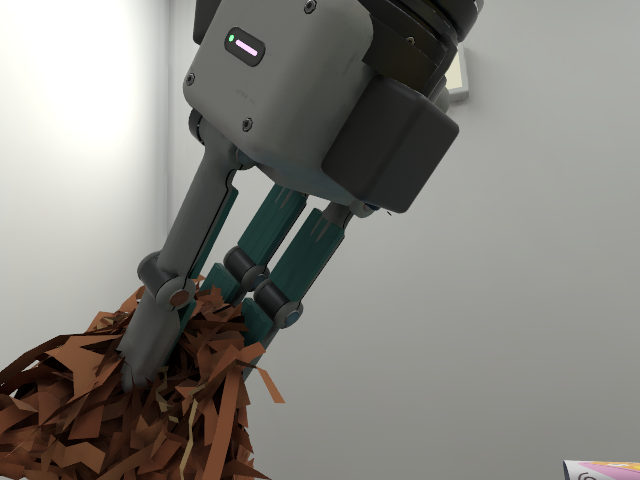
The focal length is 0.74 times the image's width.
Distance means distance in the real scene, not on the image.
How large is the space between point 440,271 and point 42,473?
4.718 ft

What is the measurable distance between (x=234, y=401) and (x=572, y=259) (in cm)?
146.2

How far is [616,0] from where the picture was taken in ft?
4.88

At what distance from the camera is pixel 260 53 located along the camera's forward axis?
0.447 feet

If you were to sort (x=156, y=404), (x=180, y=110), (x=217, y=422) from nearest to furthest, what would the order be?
(x=217, y=422) → (x=156, y=404) → (x=180, y=110)

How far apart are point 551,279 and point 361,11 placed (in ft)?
4.78

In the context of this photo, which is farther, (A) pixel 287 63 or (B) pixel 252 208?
(B) pixel 252 208

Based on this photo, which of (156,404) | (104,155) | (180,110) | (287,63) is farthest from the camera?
(180,110)

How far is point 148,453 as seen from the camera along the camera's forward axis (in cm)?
16.4

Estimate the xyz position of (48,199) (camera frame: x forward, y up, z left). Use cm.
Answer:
(132.4, 11.3, 75.7)

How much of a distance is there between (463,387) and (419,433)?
0.640 ft

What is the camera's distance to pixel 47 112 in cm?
135.3

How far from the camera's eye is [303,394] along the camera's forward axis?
5.170ft

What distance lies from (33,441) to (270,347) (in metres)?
1.50

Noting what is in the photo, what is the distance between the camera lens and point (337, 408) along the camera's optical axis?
60.43 inches

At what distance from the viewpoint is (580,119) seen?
146.0 cm

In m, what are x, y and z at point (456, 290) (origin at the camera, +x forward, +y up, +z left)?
(1.486, -0.158, -0.427)

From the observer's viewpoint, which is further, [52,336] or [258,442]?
[258,442]

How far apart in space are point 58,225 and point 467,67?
1.37 metres

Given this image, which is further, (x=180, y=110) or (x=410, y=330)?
(x=180, y=110)

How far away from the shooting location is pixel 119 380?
18.7cm

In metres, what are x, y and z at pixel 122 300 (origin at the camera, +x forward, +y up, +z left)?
(1.565, -0.199, 0.651)

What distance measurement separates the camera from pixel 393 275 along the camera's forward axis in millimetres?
1552
